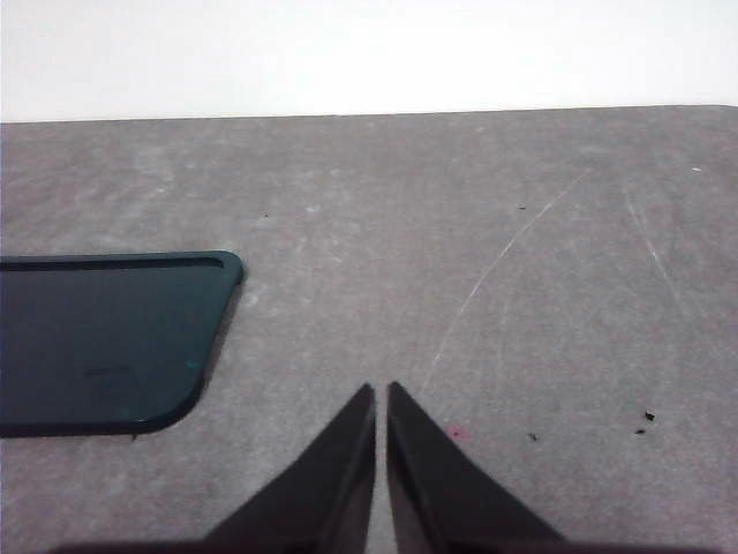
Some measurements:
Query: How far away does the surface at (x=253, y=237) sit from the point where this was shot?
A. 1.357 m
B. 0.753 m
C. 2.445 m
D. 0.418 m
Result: D
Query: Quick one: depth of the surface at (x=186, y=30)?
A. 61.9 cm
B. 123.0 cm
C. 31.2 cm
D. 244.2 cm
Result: A
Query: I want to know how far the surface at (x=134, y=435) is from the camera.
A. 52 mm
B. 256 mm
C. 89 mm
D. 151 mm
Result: B
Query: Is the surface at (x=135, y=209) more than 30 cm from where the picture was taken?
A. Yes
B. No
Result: A
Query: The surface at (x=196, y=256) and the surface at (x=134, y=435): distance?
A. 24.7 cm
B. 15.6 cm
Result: B
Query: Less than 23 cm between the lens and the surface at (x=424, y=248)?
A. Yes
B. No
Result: B
